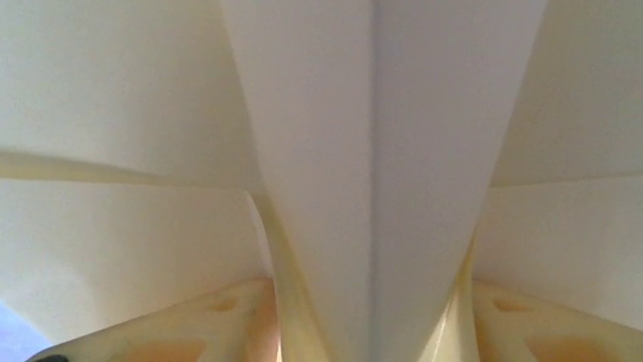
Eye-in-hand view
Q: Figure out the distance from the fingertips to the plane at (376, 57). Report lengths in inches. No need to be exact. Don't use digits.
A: two inches
